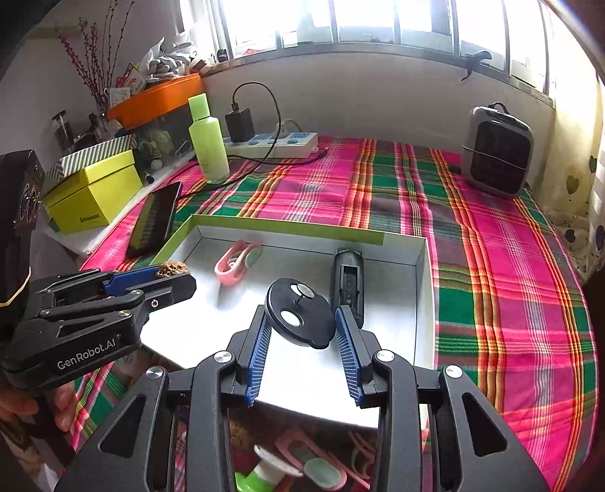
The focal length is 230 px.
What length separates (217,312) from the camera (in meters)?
0.191

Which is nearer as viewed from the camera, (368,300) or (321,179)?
(368,300)

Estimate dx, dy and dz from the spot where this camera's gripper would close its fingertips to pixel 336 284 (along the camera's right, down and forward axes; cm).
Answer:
(2.6, -1.4, 4.4)

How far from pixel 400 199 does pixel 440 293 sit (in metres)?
0.143

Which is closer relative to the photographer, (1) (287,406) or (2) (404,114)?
(1) (287,406)

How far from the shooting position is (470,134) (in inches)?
9.46

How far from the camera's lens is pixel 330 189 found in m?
0.298

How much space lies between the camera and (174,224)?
294mm

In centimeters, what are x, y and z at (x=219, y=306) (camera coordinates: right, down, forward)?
(-7.2, 4.6, 19.5)

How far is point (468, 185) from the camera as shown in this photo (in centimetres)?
29.0

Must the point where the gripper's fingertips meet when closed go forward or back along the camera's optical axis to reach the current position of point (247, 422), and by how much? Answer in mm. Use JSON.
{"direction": "back", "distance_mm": 20}

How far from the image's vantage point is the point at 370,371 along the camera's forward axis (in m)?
0.072

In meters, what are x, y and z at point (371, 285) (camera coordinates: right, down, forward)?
(0.060, 0.027, 0.190)

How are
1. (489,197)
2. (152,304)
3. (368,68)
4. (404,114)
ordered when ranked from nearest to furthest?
(152,304), (489,197), (368,68), (404,114)

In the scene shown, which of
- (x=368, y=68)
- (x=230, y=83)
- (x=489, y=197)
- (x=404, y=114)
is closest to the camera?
(x=489, y=197)

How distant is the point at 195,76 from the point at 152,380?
0.656 metres

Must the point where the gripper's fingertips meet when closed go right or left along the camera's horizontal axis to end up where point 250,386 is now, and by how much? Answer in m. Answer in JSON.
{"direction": "left", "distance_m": 0.018}

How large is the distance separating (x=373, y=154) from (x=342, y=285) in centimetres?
30.4

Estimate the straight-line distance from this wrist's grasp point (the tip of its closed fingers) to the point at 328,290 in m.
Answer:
0.068

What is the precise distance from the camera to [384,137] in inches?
18.81

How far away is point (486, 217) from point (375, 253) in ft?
0.622

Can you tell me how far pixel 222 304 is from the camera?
19.5 cm

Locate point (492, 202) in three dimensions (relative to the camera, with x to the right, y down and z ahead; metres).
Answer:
(0.291, -0.078, 0.257)

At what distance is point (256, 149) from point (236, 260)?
27.5 centimetres

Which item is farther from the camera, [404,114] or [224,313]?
[404,114]

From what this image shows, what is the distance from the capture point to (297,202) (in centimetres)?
28.9

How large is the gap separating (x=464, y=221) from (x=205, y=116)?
1.289 ft
